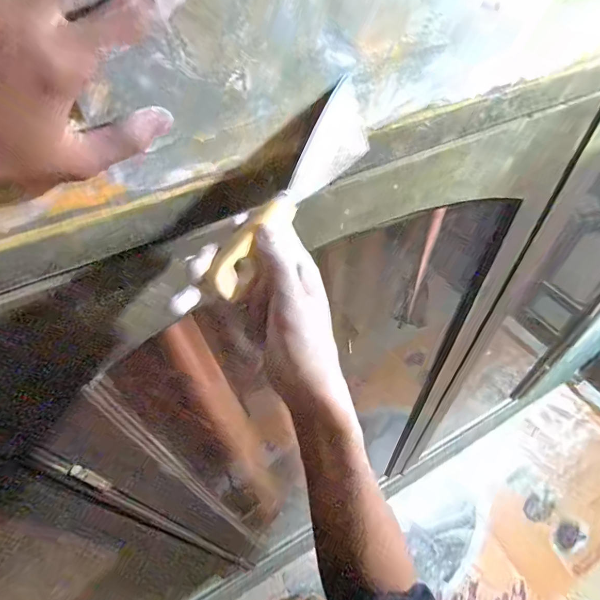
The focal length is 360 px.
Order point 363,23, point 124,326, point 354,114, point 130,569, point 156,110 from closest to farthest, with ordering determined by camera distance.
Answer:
point 156,110, point 363,23, point 354,114, point 124,326, point 130,569

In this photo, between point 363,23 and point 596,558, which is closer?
point 363,23

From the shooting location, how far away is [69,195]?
213mm

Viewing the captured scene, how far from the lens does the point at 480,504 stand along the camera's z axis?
1791 mm

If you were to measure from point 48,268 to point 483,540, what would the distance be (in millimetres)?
2054

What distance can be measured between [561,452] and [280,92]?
2307 mm

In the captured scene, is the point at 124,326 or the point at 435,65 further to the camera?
the point at 124,326

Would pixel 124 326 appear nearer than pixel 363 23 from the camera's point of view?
No

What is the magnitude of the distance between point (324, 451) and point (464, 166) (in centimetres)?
32.7

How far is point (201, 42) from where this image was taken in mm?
194

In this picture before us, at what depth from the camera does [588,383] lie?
2050 mm

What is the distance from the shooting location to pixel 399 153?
0.323 meters

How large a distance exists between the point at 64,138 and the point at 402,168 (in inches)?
10.92

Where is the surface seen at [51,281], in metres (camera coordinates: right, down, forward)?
(-0.172, -0.013, 0.251)

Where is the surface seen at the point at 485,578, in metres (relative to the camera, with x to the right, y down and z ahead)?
(0.820, 1.231, 1.569)

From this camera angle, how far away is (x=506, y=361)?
2.245 metres

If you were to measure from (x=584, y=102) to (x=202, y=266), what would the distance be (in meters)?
0.474

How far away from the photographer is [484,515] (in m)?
1.713

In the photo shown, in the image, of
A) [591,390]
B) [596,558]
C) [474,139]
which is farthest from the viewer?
[591,390]

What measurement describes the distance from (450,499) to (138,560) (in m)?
1.833

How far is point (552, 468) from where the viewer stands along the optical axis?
70.81 inches

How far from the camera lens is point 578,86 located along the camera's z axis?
0.377 meters

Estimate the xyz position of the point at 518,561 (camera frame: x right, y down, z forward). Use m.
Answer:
(1.009, 1.208, 1.641)
